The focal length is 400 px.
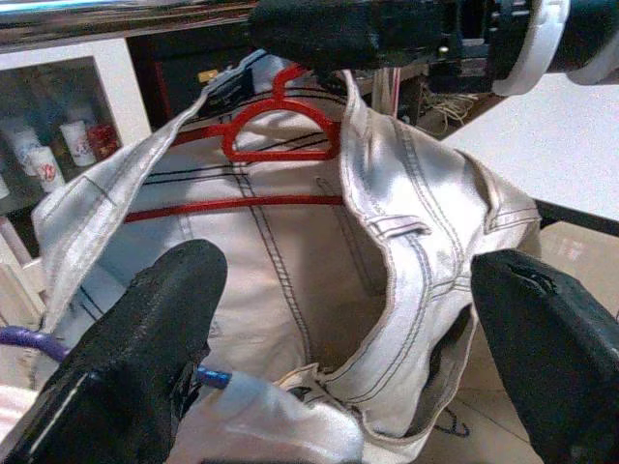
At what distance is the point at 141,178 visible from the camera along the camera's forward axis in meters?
0.199

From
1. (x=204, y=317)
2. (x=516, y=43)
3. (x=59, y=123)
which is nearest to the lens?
(x=204, y=317)

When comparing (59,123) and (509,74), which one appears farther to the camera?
(59,123)

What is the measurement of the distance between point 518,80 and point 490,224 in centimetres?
8.9

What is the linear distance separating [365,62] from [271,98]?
8.7 centimetres

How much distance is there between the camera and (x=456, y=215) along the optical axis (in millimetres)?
215

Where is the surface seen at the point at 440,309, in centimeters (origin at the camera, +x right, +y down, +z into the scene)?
(6.8, 3.9, 20.5)

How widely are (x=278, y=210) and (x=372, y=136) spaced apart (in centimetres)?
9.1

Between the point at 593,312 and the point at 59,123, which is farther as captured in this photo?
the point at 59,123

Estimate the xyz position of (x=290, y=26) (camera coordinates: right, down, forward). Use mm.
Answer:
(-7, -78, 146)

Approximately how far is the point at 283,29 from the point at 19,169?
2.519 ft

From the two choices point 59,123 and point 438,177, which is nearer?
point 438,177

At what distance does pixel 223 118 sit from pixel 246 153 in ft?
0.088

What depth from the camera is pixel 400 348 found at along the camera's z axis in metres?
0.191

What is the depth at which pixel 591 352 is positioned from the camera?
61 mm

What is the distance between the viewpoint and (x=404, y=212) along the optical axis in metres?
0.204

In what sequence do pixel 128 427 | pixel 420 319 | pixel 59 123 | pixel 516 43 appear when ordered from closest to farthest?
pixel 128 427
pixel 516 43
pixel 420 319
pixel 59 123

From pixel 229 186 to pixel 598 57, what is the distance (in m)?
0.206

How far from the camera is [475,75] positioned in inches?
6.02

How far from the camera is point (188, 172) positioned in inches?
10.22

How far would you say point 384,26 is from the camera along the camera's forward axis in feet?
0.448

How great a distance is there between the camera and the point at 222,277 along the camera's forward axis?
0.101 metres

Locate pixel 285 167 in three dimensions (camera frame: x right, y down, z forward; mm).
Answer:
(-17, -45, 261)
